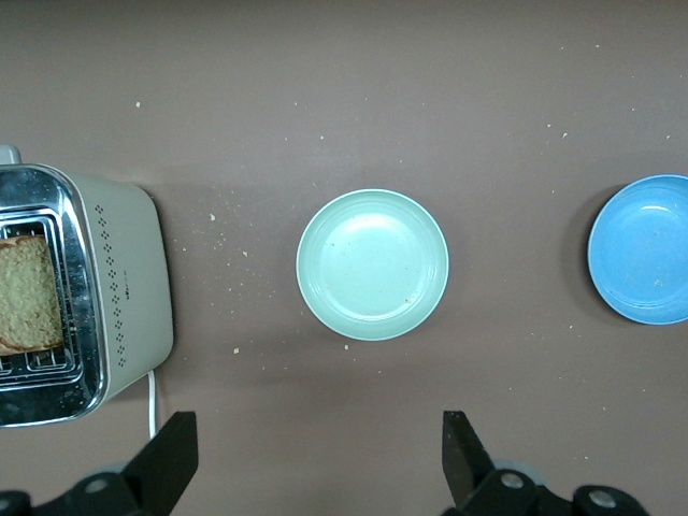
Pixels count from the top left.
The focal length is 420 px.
Prompt: The slice stays where it is. Does the toaster need to move up or down in the image to get there?
Response: down

Prompt: As the image shows it, is the blue plate at (639, 237) left or right of the slice?
Response: right

Prompt: The mint-green plate at (371, 255) stays put; if you carried the toaster there, would you move it right or left across the image?
Response: right

Prompt: Which way, closer to the camera or farther from it, must the blue plate at (639, 237) be carried to arrive at the slice?
Response: closer

Prompt: If someone dragged the slice to the mint-green plate at (371, 255), would that drag bring the object closer to the camera or farther from it?
Response: farther

Prompt: From this view, does the mint-green plate at (371, 255) appear narrower than 100 millimetres? (yes/no)
Response: no

